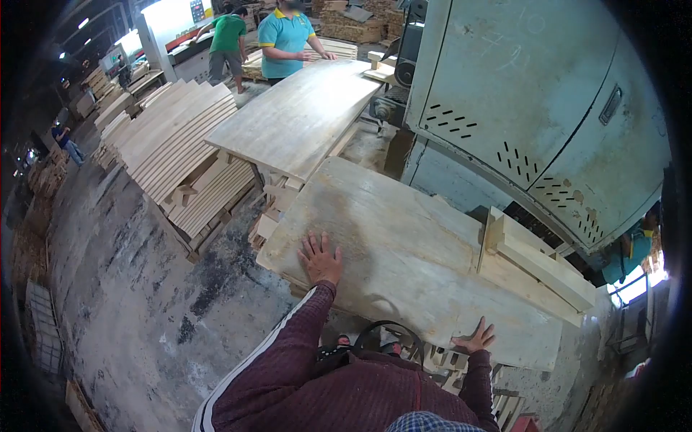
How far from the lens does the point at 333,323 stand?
4.170 feet

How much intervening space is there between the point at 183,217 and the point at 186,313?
70.6 cm

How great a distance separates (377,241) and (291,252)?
258 mm

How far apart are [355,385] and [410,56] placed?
1.086 meters

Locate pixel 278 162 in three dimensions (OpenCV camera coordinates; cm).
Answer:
(-21.8, -20.3, 76.8)

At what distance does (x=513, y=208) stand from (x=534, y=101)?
1.562ft

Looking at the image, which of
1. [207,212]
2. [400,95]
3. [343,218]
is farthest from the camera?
[207,212]

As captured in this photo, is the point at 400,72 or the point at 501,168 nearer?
the point at 501,168

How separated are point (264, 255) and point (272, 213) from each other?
0.356 meters

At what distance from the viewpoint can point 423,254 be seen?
0.654 meters

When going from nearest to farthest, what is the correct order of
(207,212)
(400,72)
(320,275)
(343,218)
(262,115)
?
1. (320,275)
2. (343,218)
3. (400,72)
4. (262,115)
5. (207,212)

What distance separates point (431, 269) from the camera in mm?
628

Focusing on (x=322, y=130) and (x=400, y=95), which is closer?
(x=322, y=130)

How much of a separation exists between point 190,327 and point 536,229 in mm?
2137

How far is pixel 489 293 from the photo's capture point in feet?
1.901

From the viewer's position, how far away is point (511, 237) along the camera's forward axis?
0.529 metres

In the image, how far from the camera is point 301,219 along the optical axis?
0.690 meters

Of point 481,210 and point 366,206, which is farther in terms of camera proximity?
point 481,210

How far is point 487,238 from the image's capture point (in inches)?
25.87

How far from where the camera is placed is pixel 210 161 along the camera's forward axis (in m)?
1.231

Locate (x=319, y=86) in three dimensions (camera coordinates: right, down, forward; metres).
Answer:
(-0.108, -0.735, 1.082)

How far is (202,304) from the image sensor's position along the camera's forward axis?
126.1cm

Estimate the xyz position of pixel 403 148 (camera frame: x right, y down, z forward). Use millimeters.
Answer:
(408, -443, 1313)
